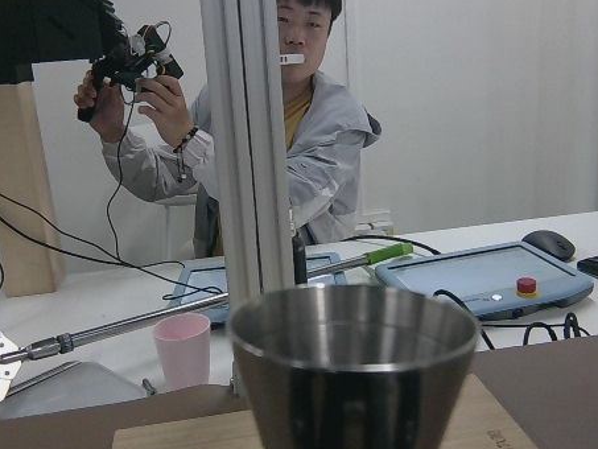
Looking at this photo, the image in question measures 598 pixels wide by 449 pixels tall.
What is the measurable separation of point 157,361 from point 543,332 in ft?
1.801

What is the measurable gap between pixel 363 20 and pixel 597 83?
92.0 cm

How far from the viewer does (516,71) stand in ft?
8.474

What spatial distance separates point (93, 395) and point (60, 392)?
0.045 m

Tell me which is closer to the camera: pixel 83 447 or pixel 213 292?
pixel 83 447

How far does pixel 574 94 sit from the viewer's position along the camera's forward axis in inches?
92.69

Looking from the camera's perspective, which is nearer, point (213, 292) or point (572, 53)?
point (213, 292)

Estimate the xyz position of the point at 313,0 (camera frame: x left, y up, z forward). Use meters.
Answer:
(-0.032, 0.488, 1.327)

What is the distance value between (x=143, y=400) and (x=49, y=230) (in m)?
0.669

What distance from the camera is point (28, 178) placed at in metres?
1.109

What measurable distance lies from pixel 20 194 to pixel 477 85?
1.995 metres

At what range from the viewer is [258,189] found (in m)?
0.539

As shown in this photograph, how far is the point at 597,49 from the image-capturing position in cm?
228.3

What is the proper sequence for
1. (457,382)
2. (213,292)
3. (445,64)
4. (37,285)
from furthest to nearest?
(445,64), (37,285), (213,292), (457,382)

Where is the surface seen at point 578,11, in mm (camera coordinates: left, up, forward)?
(-1030, 786, 2248)

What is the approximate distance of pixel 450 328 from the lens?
16.4 centimetres

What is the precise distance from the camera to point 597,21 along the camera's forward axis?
2255 mm

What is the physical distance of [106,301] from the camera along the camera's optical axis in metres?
1.107

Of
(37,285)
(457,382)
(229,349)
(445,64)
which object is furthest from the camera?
(445,64)

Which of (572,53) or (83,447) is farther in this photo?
(572,53)

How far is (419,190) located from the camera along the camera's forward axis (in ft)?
8.723

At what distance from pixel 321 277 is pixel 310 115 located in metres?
0.448

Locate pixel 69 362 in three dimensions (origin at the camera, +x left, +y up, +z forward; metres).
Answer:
(0.319, -0.192, 0.856)
